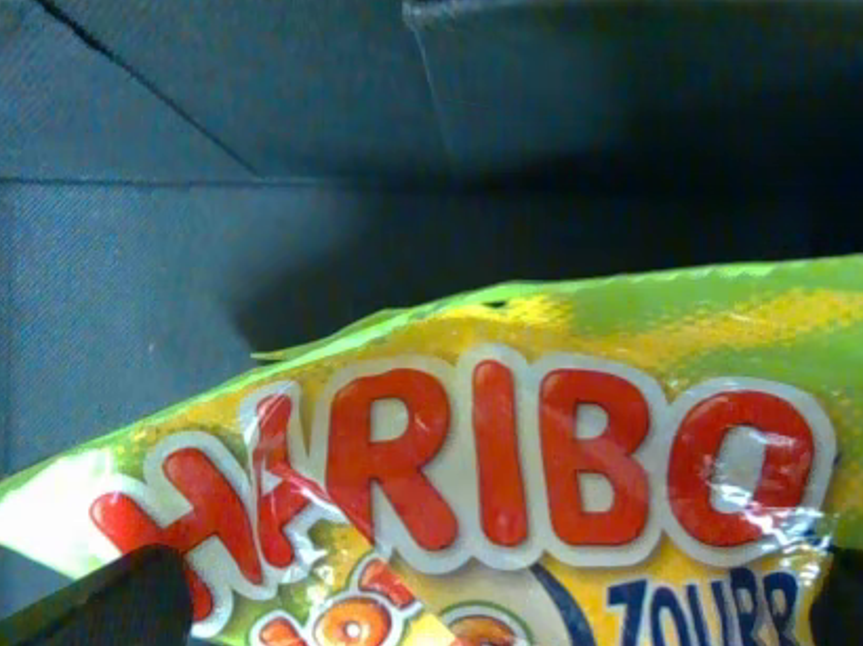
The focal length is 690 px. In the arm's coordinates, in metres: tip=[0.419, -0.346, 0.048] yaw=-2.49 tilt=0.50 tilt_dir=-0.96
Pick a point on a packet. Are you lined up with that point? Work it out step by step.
Packet: at (499, 508)
Where the gripper would land: (491, 585)
Error right in the picture ≈ 0.001 m
Error up in the picture ≈ 0.013 m
Picture right, in the arm's axes = (cos(yaw), sin(yaw)) = (cos(-2.49), sin(-2.49)) = (-0.795, -0.606)
Picture up, in the arm's axes = (-sin(yaw), cos(yaw)) = (0.606, -0.795)
Move = error right × picture right + error up × picture up = 0.001 × (-0.795, -0.606) + 0.013 × (0.606, -0.795) = (0.007, -0.011) m
Goal = tip + move = (0.419, -0.346) + (0.007, -0.011) = (0.426, -0.357) m
Length of the move = √(0.007² + (-0.011)²) = 0.013 m
Lined up (within 0.02 m)? 0.013 < 0.02, so yes
